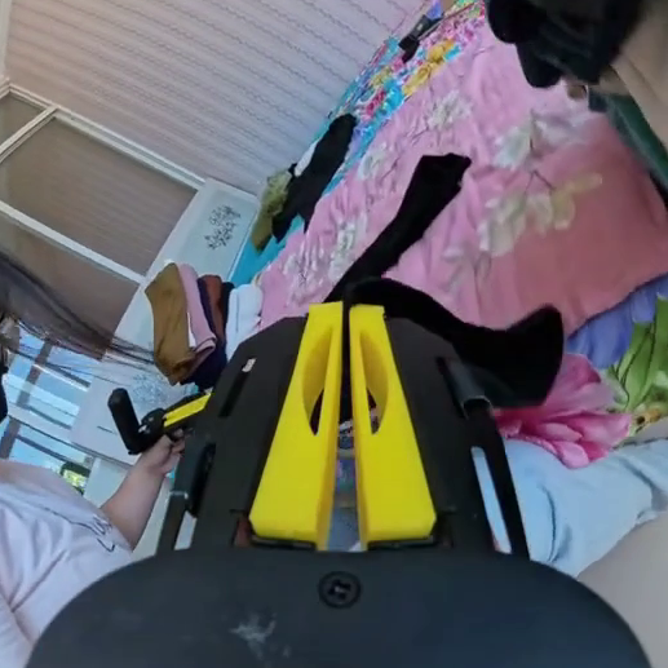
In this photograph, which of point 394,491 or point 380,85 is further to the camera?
point 380,85

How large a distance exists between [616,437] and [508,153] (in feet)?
1.284

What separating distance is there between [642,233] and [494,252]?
7.30 inches

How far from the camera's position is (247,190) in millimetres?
2621

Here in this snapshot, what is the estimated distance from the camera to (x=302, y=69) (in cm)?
180.7

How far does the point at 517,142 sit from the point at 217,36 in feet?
7.016

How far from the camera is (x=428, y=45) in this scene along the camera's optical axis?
3.128ft

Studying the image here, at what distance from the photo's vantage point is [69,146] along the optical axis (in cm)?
206.3

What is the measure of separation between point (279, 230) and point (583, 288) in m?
1.449

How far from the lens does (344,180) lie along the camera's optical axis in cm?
110.0

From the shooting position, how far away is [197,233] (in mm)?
2264

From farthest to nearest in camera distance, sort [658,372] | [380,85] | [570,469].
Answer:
1. [380,85]
2. [570,469]
3. [658,372]

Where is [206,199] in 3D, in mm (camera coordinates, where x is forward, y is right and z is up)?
(2421, -933, 957)

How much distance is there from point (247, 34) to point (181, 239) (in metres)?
1.341

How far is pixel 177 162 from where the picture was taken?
2430 mm

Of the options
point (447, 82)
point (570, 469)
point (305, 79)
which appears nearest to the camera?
point (570, 469)

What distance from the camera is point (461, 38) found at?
0.770 meters

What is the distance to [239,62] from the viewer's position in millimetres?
1786

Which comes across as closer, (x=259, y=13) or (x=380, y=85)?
(x=380, y=85)

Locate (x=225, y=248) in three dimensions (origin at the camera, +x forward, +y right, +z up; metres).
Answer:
(2.310, -0.726, 0.559)

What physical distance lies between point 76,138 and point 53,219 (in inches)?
31.08

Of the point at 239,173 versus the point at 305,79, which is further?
the point at 239,173

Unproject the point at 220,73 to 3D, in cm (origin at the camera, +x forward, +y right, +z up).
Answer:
(184.3, -72.7, 160.8)
